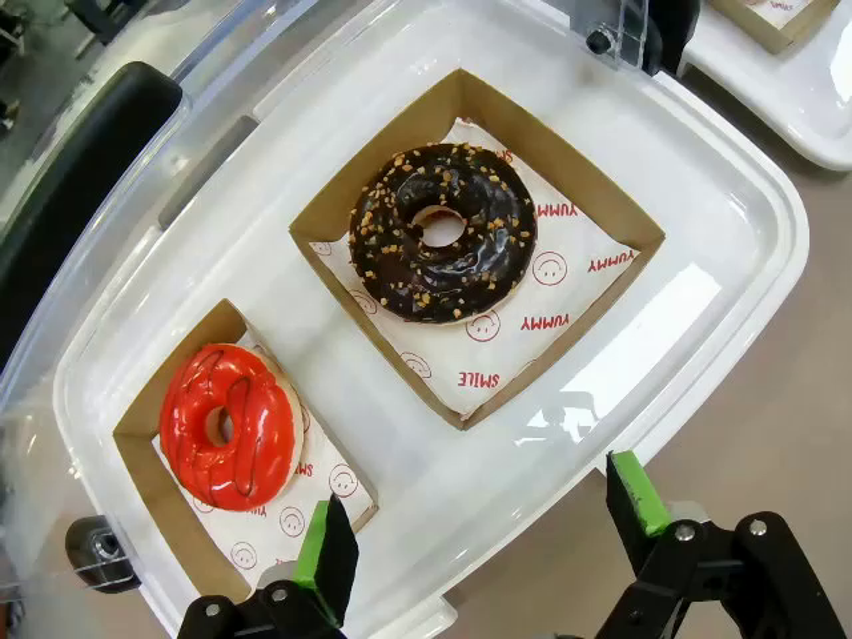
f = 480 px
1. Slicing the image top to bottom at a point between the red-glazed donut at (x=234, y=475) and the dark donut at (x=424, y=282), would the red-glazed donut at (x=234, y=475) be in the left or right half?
Left
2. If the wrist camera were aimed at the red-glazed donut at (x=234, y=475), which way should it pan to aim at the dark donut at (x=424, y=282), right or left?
Right
